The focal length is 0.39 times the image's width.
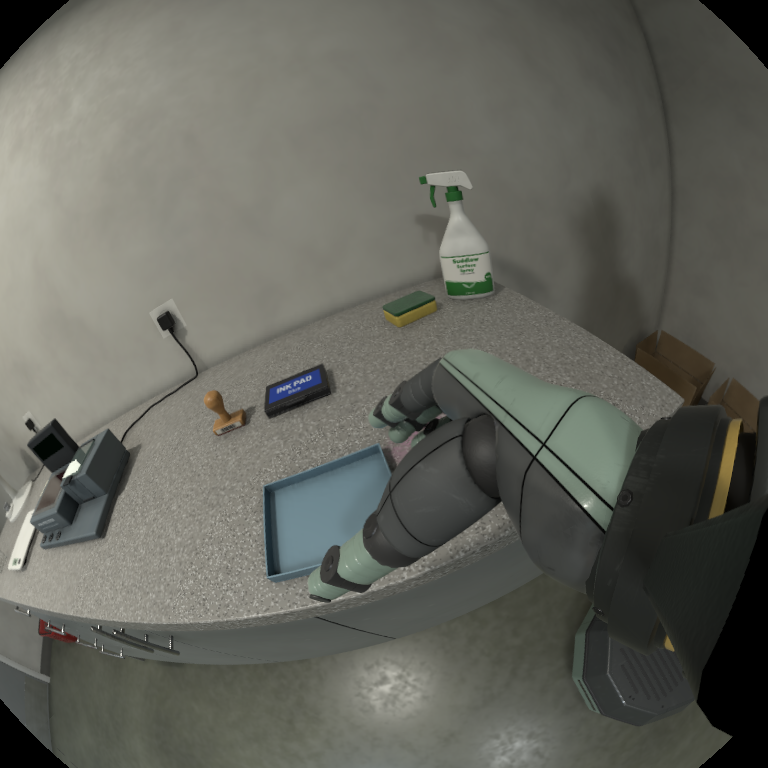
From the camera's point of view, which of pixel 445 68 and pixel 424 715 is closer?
pixel 445 68

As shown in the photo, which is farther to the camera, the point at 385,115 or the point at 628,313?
the point at 628,313

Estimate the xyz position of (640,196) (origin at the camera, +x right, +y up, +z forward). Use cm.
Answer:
(105.1, 76.8, 72.6)

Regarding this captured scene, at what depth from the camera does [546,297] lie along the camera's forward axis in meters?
0.871

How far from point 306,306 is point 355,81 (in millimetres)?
565

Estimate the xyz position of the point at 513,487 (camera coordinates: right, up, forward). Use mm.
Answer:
(34, -28, 71)

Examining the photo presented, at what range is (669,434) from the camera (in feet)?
0.138

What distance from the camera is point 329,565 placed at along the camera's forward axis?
12.7 centimetres

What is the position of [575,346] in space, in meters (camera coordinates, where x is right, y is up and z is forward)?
(0.295, 0.058, 0.393)

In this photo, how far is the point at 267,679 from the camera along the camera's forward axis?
0.691 m

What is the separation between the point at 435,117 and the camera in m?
0.501

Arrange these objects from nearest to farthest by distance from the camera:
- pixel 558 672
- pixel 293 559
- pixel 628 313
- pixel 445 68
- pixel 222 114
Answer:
pixel 293 559, pixel 222 114, pixel 445 68, pixel 558 672, pixel 628 313

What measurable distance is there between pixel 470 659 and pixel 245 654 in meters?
0.709

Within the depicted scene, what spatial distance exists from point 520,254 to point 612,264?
520mm

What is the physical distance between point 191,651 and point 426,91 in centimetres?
154.8

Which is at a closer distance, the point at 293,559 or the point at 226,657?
the point at 293,559

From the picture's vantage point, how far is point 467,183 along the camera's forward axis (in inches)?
17.76

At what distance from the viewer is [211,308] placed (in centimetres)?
61.7

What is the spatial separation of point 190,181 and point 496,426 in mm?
730

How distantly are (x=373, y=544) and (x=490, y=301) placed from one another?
56.2 centimetres

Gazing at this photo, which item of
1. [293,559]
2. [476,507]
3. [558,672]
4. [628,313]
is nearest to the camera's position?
[476,507]

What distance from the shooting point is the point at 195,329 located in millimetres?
629

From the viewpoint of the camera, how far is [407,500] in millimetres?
96
